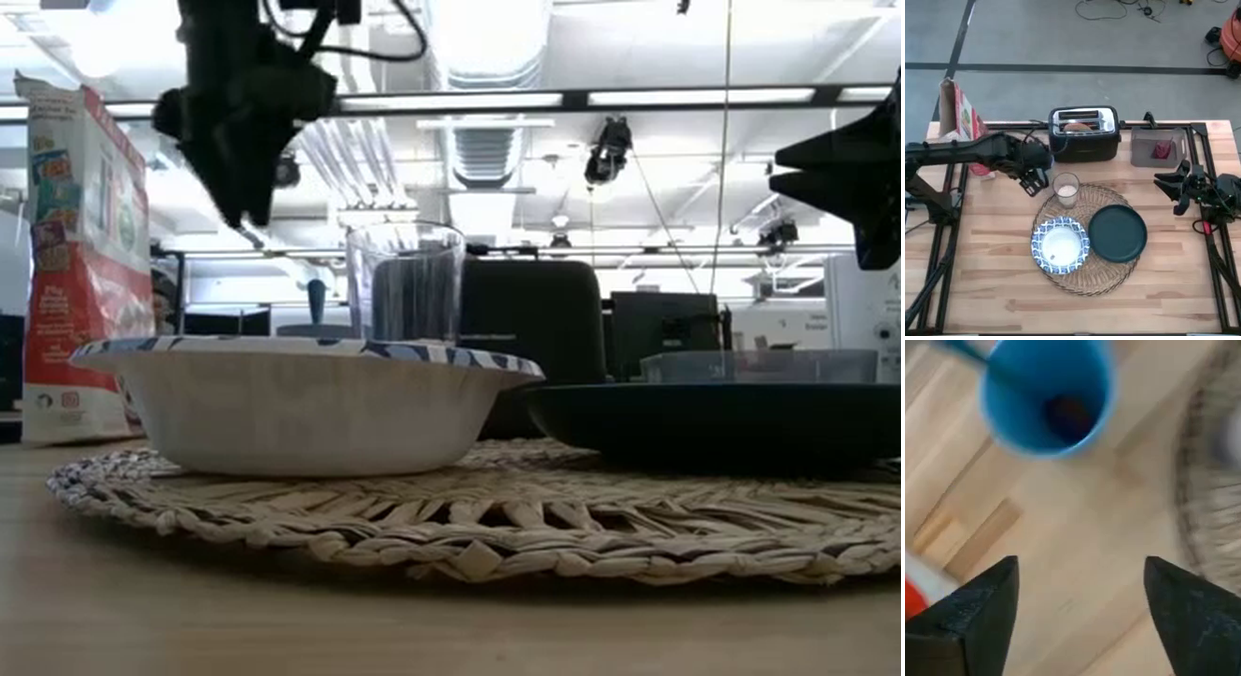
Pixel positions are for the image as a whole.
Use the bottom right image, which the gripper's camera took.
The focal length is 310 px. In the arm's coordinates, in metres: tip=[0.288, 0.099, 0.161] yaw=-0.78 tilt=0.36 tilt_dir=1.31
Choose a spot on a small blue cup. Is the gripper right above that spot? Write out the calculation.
Small blue cup: at (1046, 393)
Where the gripper would land: (1102, 529)
Error right in the image ≈ -0.042 m
Error up in the image ≈ 0.112 m
Image right, in the arm's axes = (cos(yaw), sin(yaw)) = (cos(-0.78), sin(-0.78)) = (0.711, -0.703)
Image up, in the arm's axes = (-sin(yaw), cos(yaw)) = (0.703, 0.711)
Move = error right · image right + error up · image up = -0.042 · (0.711, -0.703) + 0.112 · (0.703, 0.711) = (0.049, 0.109) m
Target = tip + move = (0.288, 0.099) + (0.049, 0.109) = (0.337, 0.208) m
Length of the move = √(0.049² + 0.109²) = 0.120 m
Lined up (within 0.02 m)? 0.120 ≥ 0.02, so no
